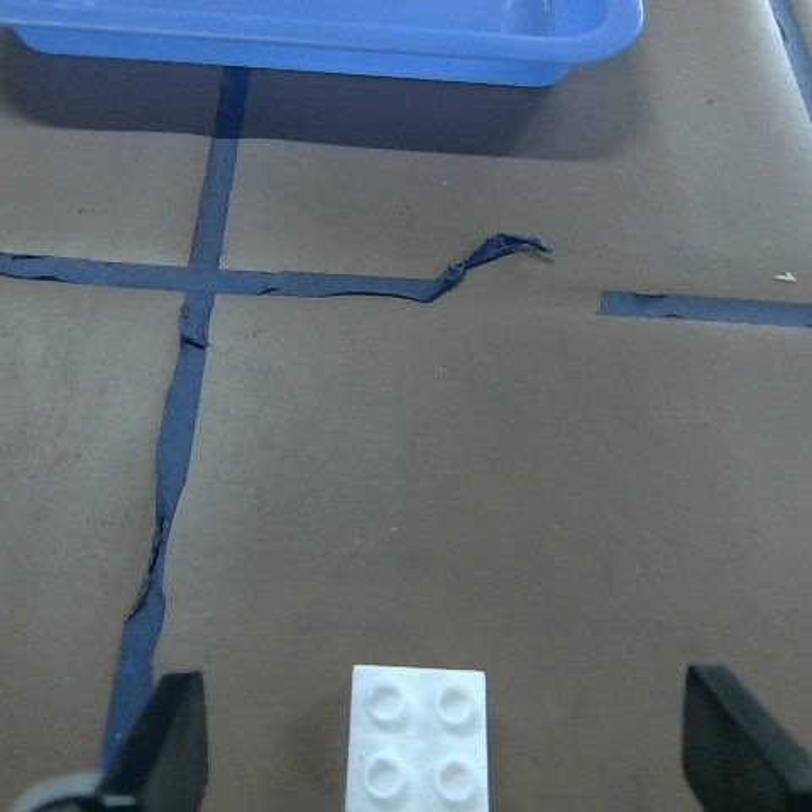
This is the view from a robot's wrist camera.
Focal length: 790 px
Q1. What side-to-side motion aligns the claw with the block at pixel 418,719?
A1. left: 0.3 cm

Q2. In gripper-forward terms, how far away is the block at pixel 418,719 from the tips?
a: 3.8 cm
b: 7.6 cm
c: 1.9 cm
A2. c

